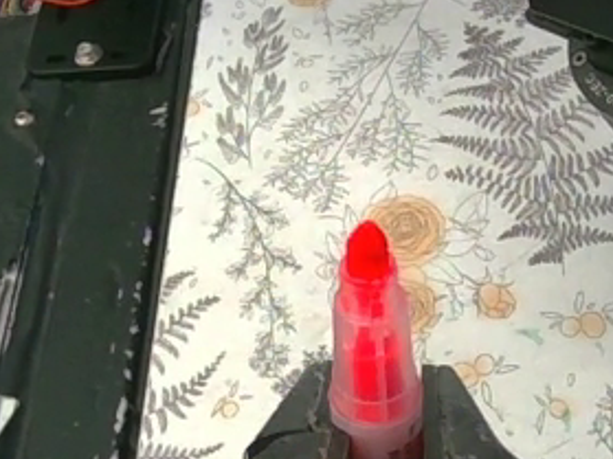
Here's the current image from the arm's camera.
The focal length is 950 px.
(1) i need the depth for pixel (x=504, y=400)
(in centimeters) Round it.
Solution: I'd say 39 centimeters.
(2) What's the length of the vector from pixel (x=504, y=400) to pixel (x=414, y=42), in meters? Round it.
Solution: About 0.21 meters.
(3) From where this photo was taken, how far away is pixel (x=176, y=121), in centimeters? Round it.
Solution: It's roughly 52 centimeters from the lens.
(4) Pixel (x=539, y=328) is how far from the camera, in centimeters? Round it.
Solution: Pixel (x=539, y=328) sits about 41 centimeters away.
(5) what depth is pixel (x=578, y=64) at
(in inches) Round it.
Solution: Approximately 10 inches.
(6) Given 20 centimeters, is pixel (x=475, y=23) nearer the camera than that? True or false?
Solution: False
